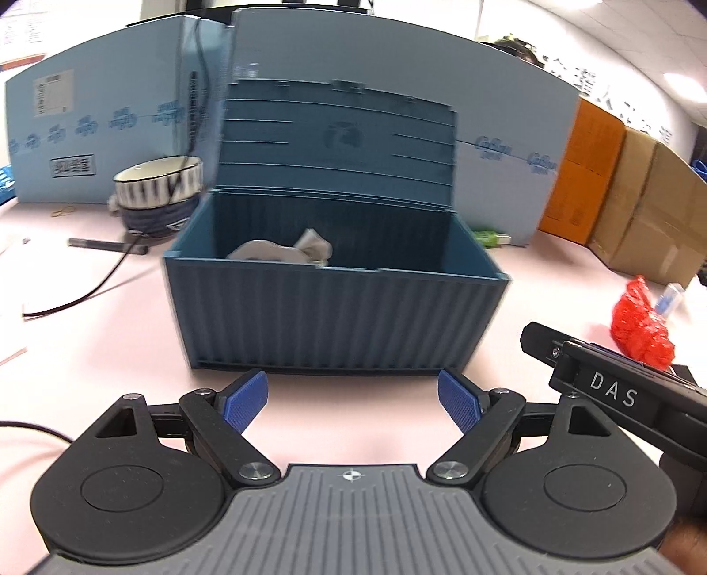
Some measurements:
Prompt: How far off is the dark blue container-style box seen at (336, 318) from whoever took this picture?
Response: 20.4 centimetres

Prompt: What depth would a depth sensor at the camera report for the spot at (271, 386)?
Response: 22.0 centimetres

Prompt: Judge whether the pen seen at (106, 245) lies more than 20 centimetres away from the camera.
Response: yes

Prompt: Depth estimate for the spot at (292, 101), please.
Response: 24.3 centimetres

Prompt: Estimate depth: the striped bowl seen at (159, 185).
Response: 29.5 centimetres

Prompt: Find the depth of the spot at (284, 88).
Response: 23.8 centimetres

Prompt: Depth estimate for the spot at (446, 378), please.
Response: 13.3 centimetres

